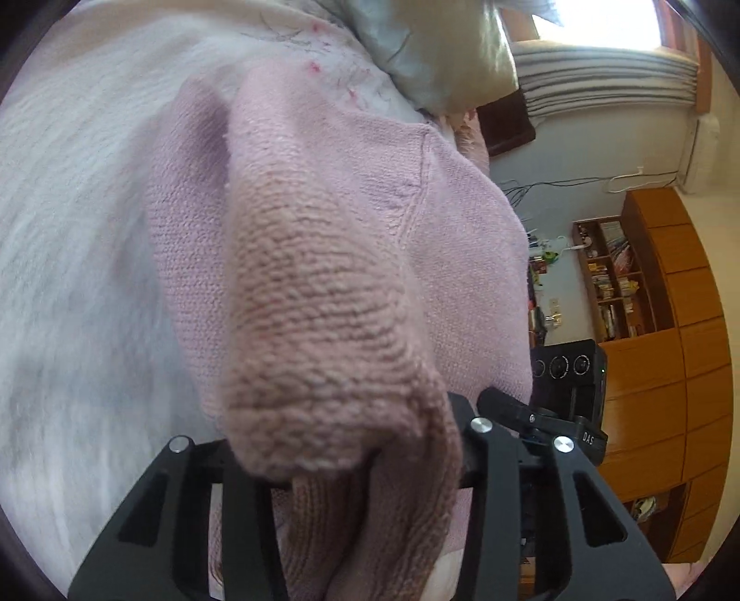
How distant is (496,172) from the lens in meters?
1.79

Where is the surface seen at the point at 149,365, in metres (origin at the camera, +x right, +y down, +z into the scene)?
(-0.075, 0.021, 0.072)

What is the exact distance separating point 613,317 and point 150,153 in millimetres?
2627

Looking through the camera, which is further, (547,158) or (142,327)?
(547,158)

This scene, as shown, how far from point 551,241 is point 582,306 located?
0.70m

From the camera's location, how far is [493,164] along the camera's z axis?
1.73 m

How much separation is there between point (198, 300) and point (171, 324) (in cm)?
1.5

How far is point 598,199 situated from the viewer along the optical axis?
1.77 metres

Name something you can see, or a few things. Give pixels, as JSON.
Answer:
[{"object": "pink knitted sweater", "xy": [458, 241]}, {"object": "silky pale green pillow", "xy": [444, 51]}, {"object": "white bedspread", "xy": [70, 222]}]

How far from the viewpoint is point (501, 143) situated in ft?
4.65

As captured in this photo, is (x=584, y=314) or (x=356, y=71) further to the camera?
(x=584, y=314)

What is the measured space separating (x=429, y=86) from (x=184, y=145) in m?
0.53

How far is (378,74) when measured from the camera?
1.001 feet

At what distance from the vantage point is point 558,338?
6.709 feet

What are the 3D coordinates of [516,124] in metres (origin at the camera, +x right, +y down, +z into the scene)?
(0.858, -1.062, 1.277)

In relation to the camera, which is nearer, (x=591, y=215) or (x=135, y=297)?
(x=135, y=297)

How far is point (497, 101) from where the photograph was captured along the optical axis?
1.16 meters

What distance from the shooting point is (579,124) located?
3.942 ft
